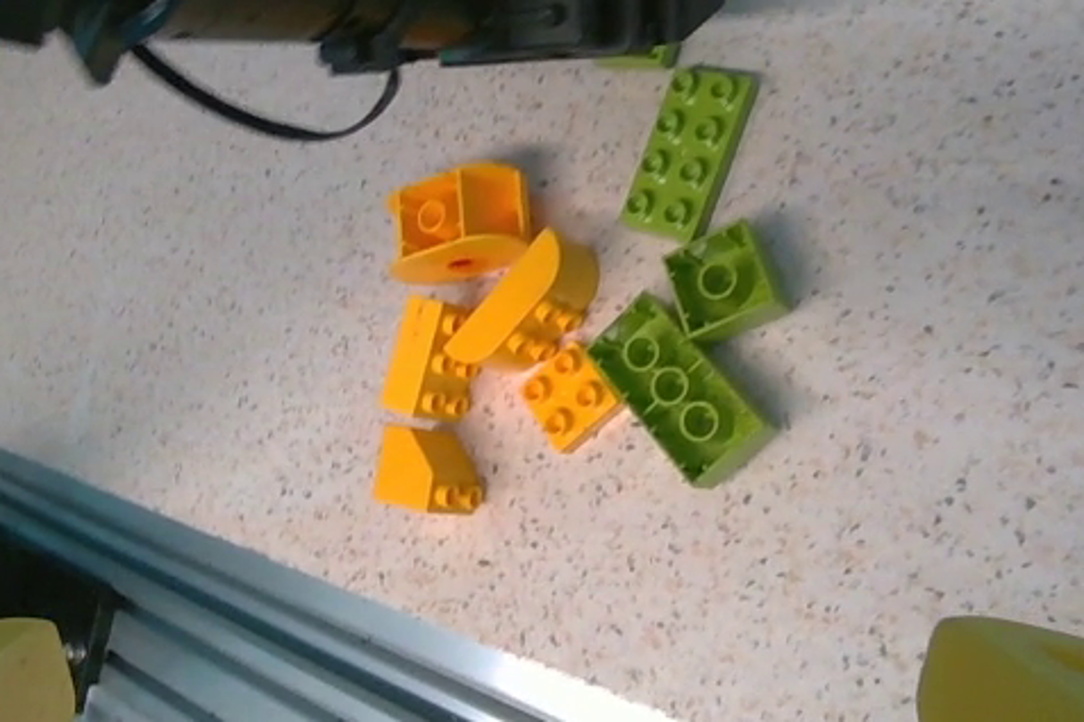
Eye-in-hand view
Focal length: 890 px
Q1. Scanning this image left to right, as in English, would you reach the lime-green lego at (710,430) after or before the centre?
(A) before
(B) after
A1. (B)

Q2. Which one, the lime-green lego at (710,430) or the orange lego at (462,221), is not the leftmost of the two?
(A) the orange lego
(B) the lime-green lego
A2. (B)

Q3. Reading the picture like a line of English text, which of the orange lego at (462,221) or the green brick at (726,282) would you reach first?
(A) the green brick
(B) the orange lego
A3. (B)

